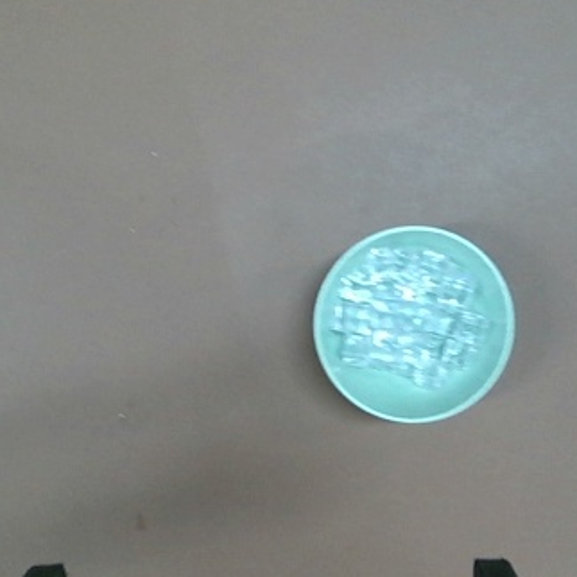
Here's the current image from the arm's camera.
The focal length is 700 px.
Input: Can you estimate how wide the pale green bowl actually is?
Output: ~13.8cm
